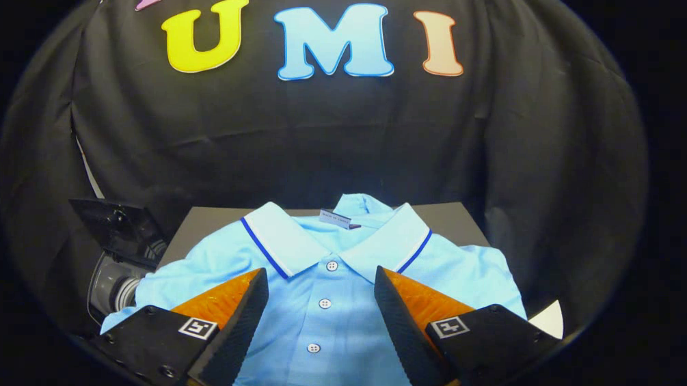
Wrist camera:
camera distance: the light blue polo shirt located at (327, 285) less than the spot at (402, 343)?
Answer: No.
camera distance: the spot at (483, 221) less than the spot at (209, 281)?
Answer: No.
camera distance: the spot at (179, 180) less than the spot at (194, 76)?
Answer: No.
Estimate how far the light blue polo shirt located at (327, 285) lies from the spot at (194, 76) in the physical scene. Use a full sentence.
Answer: Measured point to point, the spot at (194, 76) and the light blue polo shirt located at (327, 285) are 77.0cm apart.
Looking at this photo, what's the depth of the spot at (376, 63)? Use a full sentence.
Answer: The distance from the camera to the spot at (376, 63) is 57.2cm.
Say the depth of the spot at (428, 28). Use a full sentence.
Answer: The spot at (428, 28) appears at a camera distance of 49.0cm.
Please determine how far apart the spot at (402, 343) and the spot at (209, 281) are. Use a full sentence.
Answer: The actual distance between the spot at (402, 343) and the spot at (209, 281) is close to 16.5cm.
